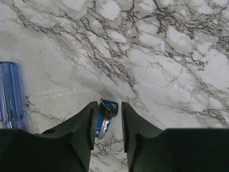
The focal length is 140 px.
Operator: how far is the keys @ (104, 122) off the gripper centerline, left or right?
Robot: The side offset from the fingertips to the keys @ (104, 122) works out to 0.007 metres left.
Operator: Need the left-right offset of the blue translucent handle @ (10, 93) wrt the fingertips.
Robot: The left/right displacement of the blue translucent handle @ (10, 93) relative to the tool tip is 0.111 metres left.
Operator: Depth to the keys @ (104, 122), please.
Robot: From the lens, the keys @ (104, 122) is about 0.173 metres away.
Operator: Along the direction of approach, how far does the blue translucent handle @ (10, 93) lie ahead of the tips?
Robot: To be level with the blue translucent handle @ (10, 93), the gripper must still advance 0.014 metres.
